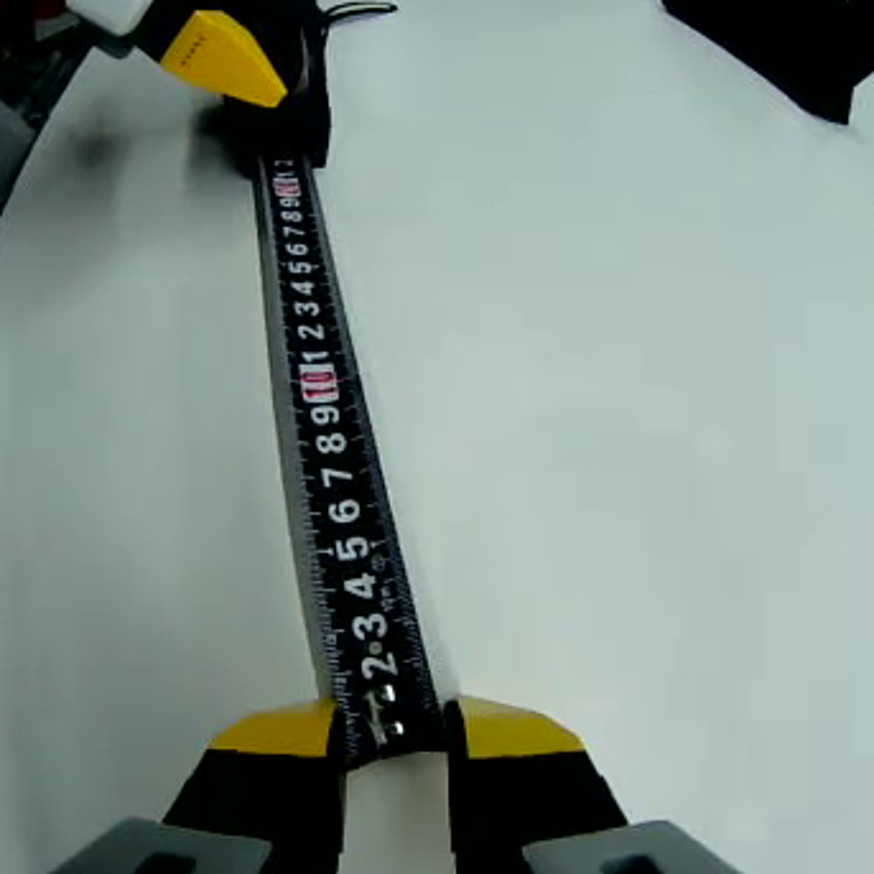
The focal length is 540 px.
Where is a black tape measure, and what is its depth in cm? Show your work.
Pixel: (345, 541)
Edges: (284, 470), (376, 447)
Apparent span = √((376 − 284)² + (470 − 447)²) = 95 px
Physical span ≈ 2.6 cm
Distance = focal length × physical span / apparent span = 540 × 2.6 / 95 = 14.8 cm
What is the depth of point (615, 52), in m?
0.296
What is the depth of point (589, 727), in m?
0.122
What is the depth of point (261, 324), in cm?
17.9
